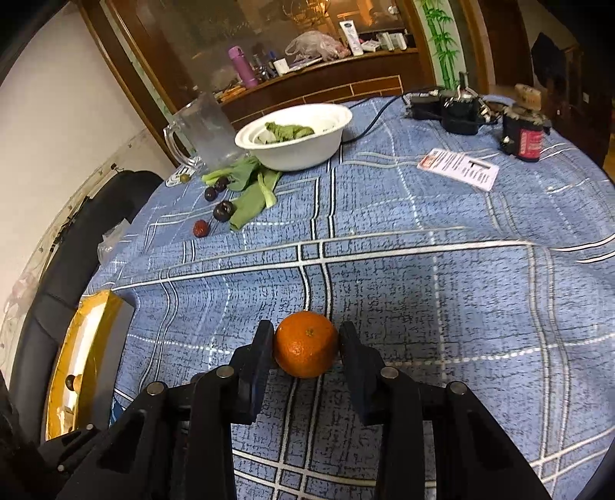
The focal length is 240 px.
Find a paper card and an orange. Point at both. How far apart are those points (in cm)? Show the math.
Paper card: at (457, 167), depth ≈ 19.1 cm
Orange: at (306, 344), depth ≈ 10.8 cm
Difference in the image plane ≈ 21.0 cm
Depth difference = 19.1 − 10.8 = 8.3 cm
Total distance = √(difference in the image plane² + depth difference²) = √(21.0² + 8.3²) = 22.6 cm
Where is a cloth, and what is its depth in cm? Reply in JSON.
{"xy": [423, 277], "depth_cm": 13.4}
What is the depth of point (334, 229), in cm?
19.5
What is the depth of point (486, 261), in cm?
11.3
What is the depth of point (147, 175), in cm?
107.5
